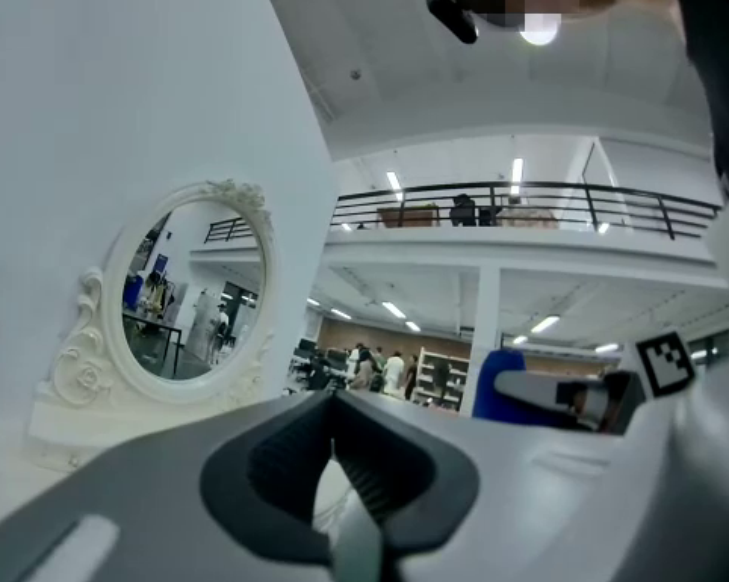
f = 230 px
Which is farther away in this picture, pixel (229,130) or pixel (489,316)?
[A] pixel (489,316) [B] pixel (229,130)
[A] pixel (489,316)

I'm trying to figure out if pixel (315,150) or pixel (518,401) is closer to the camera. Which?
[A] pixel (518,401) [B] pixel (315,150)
[A] pixel (518,401)

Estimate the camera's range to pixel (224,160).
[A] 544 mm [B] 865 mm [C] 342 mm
[A] 544 mm

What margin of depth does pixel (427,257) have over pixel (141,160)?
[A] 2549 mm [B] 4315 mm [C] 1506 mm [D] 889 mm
[A] 2549 mm

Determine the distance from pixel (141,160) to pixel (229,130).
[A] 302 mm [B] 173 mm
[A] 302 mm

